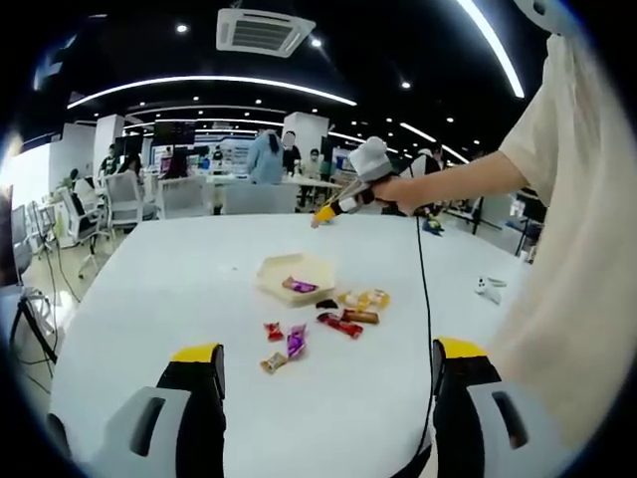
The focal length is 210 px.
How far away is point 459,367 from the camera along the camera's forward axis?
6.8 cm

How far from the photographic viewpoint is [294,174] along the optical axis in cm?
385.5

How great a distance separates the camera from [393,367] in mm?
322

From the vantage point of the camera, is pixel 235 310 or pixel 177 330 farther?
pixel 235 310

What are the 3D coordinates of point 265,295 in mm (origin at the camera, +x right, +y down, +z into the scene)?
(-141, 118, 482)

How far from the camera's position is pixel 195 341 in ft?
1.003

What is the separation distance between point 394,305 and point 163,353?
0.534 meters

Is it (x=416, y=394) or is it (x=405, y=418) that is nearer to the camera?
(x=405, y=418)

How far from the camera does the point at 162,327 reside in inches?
12.06

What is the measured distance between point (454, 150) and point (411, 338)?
21.269 feet

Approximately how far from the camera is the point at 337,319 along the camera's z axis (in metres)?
0.426

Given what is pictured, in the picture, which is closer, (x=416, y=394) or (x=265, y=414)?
(x=265, y=414)

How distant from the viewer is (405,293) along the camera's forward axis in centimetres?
57.3

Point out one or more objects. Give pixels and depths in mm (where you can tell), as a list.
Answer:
- shallow cream container (297, 269): 608 mm
- black cable (425, 291)

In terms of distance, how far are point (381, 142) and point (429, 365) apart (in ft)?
1.411

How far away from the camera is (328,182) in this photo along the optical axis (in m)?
3.765

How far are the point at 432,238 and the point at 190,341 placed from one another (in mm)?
1299

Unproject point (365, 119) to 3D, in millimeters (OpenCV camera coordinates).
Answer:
(1180, -3596, 5132)
